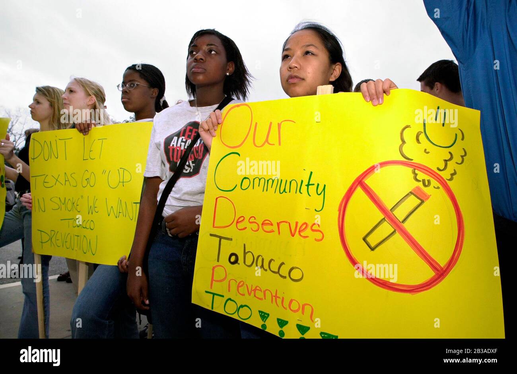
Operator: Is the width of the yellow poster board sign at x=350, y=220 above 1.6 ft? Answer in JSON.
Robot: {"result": true}
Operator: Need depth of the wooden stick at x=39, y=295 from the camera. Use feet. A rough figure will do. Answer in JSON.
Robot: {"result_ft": 5}
